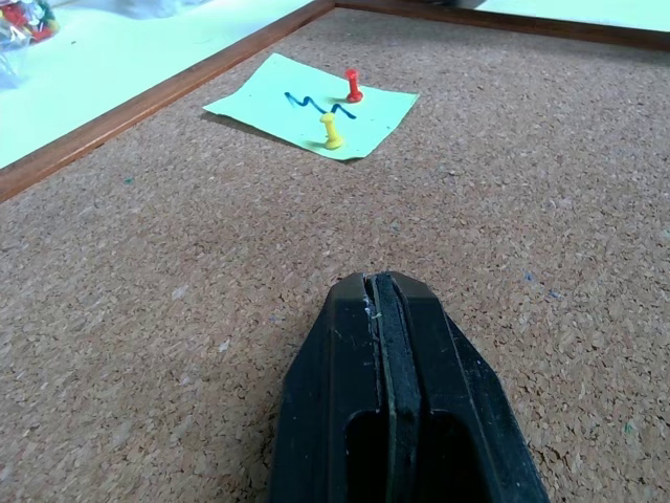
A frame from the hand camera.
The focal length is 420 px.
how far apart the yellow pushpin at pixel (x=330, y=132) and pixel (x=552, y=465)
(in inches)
about 5.0 in
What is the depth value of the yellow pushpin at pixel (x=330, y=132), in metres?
about 0.159 m
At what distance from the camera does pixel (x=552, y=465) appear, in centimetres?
about 8.0 cm
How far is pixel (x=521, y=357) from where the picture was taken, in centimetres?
about 9.6 cm
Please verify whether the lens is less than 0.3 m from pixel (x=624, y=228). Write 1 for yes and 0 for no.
1
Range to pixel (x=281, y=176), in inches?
about 5.9 in
